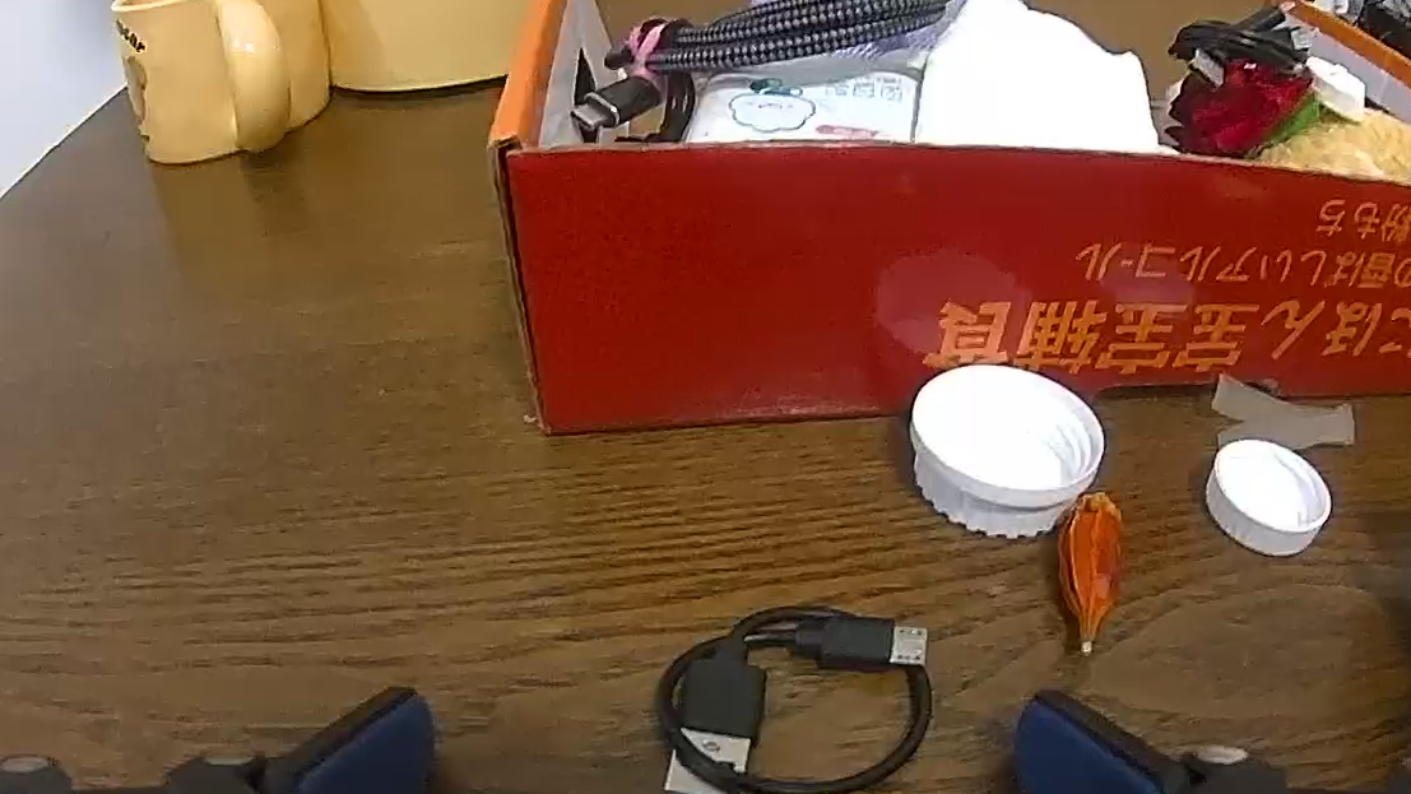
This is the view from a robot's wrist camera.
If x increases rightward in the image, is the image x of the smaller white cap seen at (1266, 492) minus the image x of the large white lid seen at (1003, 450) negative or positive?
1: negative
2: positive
2
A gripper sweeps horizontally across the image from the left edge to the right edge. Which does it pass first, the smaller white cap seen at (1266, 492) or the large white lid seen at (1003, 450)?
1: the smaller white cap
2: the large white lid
2
